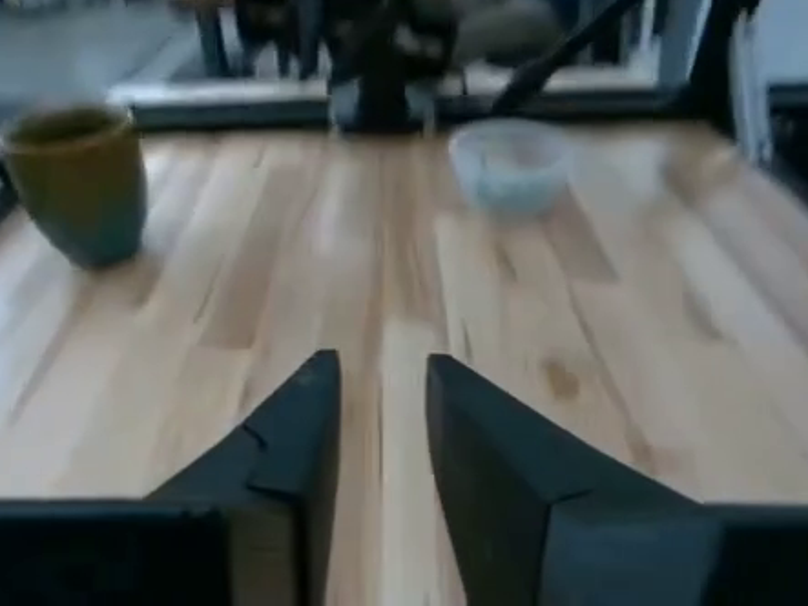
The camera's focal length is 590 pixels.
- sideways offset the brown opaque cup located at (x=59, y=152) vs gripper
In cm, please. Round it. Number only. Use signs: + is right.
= -21
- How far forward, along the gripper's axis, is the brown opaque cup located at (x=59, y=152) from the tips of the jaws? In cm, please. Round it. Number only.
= 33
